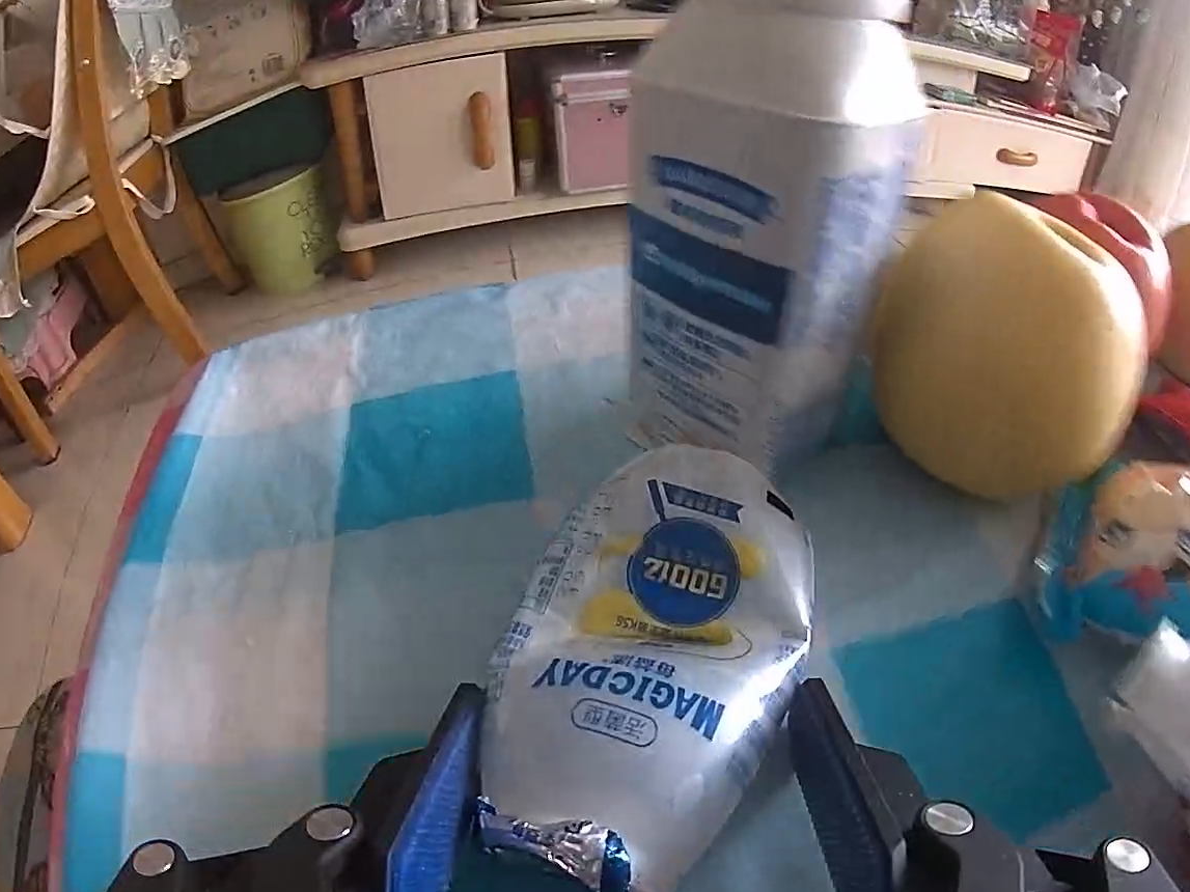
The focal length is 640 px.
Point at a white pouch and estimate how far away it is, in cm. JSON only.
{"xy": [655, 650], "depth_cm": 11.0}
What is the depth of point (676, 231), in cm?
11.3
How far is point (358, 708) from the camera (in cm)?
12.6
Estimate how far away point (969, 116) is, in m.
1.029
